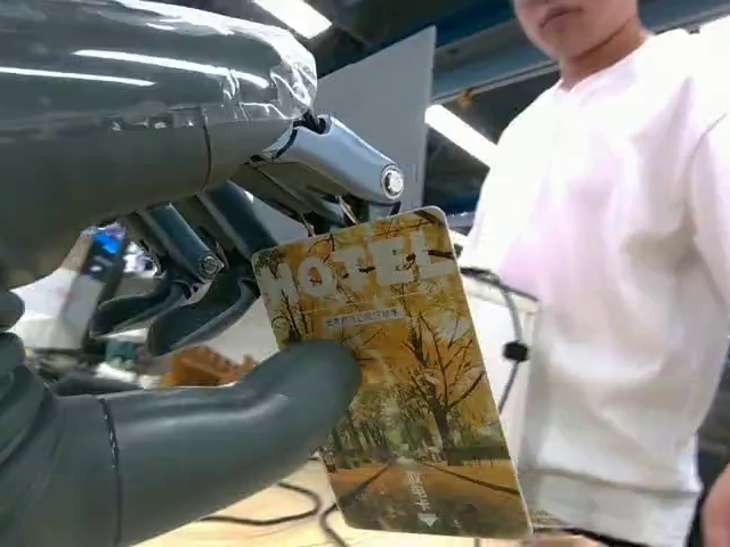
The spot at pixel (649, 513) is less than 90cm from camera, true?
yep
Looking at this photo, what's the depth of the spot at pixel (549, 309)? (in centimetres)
about 63.0cm
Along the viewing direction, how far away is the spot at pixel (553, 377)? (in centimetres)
about 61.4cm
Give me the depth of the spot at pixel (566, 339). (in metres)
about 0.612m
